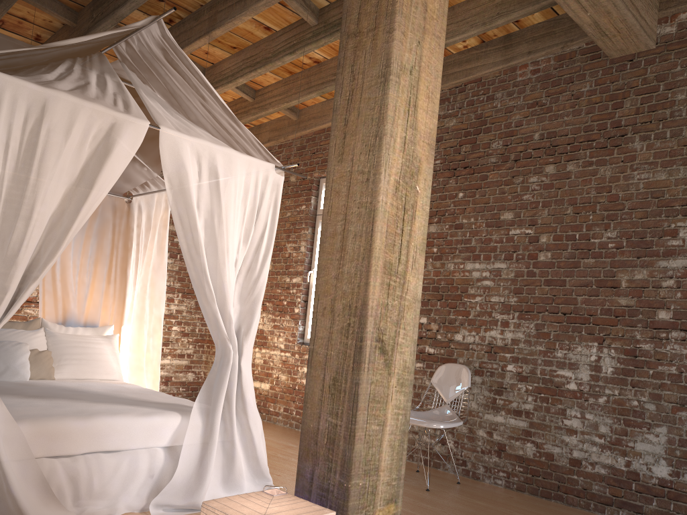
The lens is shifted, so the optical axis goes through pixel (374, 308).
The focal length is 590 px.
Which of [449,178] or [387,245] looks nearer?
[387,245]

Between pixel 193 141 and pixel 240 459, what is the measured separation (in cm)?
188

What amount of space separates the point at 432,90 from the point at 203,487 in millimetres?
2433

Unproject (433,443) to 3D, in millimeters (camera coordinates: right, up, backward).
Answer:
(470, -1034, -4532)

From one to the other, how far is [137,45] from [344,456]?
9.26 ft

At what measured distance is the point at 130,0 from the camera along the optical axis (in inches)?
162

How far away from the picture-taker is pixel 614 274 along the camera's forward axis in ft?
13.4

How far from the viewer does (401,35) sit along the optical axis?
6.75 feet

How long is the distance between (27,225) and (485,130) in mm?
3498

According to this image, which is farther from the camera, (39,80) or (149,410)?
(149,410)

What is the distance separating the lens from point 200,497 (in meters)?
3.30

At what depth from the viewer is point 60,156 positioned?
2.83 meters

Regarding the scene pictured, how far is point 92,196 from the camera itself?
293cm

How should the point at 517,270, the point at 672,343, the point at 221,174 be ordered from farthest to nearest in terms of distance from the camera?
the point at 517,270, the point at 672,343, the point at 221,174

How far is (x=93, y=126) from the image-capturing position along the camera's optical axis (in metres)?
2.95

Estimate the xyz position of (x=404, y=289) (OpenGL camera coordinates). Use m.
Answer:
(0.11, 0.07, -2.13)

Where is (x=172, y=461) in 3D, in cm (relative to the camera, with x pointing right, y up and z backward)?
(-117, -89, -345)

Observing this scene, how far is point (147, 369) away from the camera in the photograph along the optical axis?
493 centimetres

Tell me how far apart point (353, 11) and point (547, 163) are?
106 inches

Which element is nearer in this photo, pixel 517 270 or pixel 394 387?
pixel 394 387

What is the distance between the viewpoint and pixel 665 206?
3.89 m

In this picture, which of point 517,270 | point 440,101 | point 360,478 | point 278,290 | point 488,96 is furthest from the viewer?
point 278,290

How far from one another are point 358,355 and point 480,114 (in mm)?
3567
